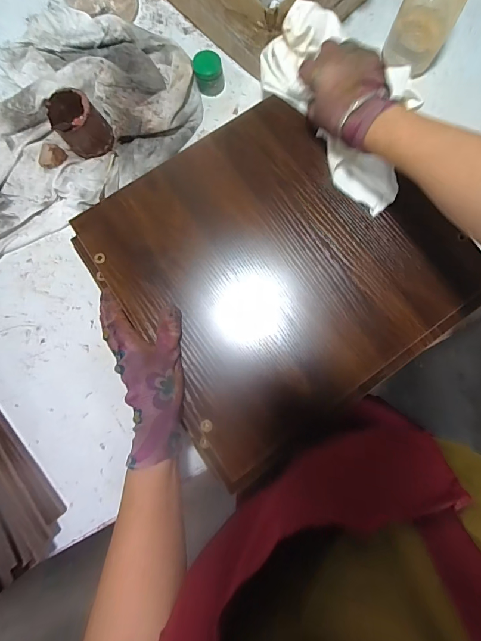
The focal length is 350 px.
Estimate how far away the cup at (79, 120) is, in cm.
46.1
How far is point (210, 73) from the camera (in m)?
0.491
